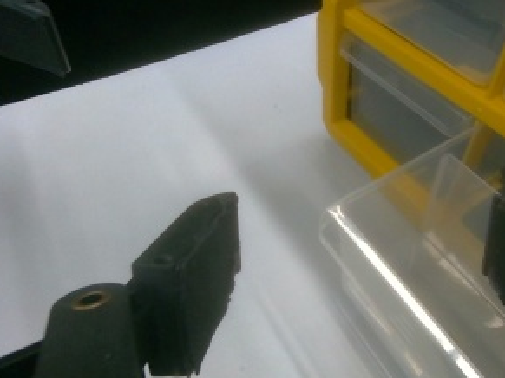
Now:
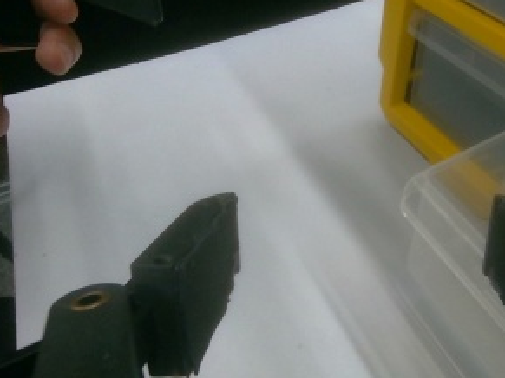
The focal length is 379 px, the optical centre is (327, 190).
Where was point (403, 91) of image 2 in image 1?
[344, 107]
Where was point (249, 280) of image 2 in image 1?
hidden
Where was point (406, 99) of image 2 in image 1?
[348, 116]
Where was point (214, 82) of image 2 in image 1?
[160, 102]
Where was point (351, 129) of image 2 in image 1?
[297, 146]
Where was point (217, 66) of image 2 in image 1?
[164, 86]
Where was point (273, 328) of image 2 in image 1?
[215, 353]
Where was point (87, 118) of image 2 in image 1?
[27, 145]
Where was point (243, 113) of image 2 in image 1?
[190, 134]
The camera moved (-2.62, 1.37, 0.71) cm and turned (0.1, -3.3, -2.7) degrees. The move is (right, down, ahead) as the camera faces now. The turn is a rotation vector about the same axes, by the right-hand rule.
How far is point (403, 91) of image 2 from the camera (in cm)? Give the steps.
Same point in image 1: (344, 107)
Lens distortion: small
With the camera's turn undone = (344, 107) rotated by (-0.1, 3.3, 2.7) degrees = (370, 109)
Shift in x = 370 - 403 = -33 px
Pixels from centre = 370 - 327 = 43 px
Depth = (focal length * move right - pixels from centre * move ahead) / shift = (379 * (-2.62) - 43 * 0.71) / (-33) = (-992.98 - 30.53) / (-33) = -1023.51 / (-33) = 31.0 cm
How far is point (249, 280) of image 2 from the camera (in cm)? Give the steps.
Same point in image 1: hidden, so can't triangulate
Depth: about 24.0 cm
